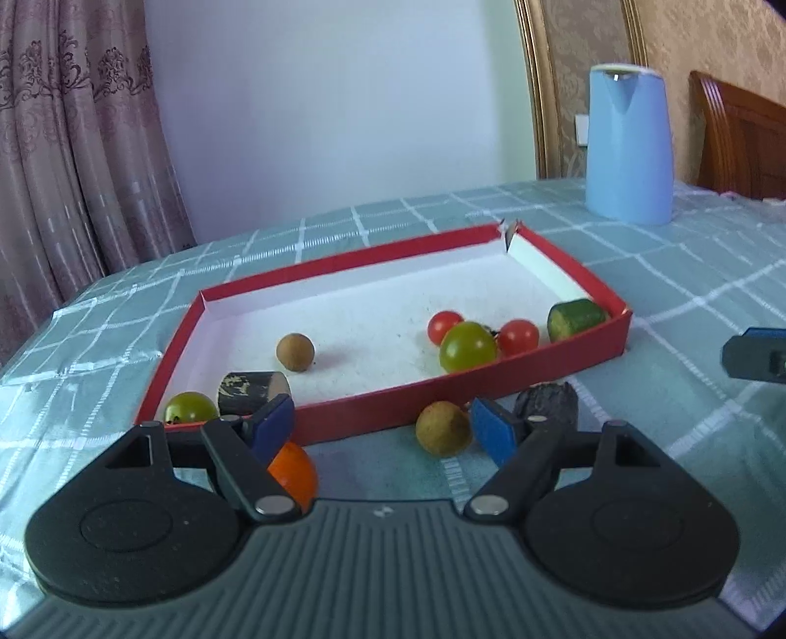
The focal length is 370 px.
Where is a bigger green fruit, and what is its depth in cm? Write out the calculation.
Position in the image: (467, 347)
Edge pixels: (439, 353), (493, 337)
Size in pixels = √((493 - 439)² + (353 - 337)²) = 56 px
Physical size ≈ 3.3 cm
Distance = focal length × physical size / size in pixels = 370 × 3.3 / 56 = 21.8 cm
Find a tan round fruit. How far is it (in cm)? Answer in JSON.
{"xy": [443, 433], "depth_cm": 16.2}
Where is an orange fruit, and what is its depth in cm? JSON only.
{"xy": [293, 469], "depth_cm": 14.6}
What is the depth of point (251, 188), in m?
1.120
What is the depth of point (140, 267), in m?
0.589
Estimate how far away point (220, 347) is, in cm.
28.9
